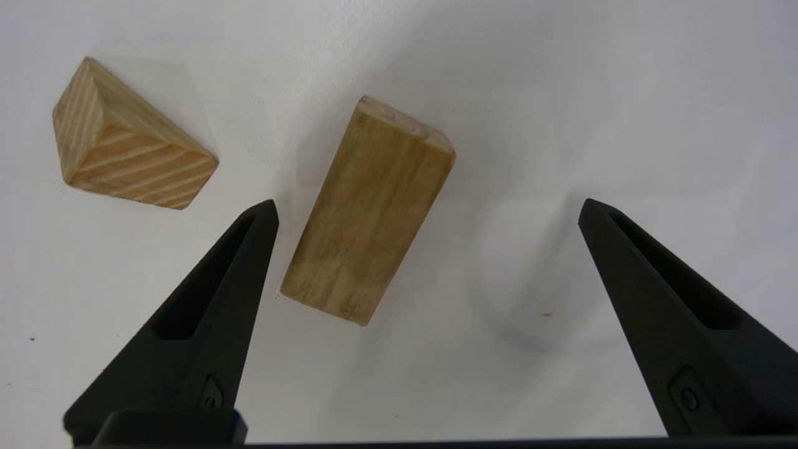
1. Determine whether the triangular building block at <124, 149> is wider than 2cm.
Yes
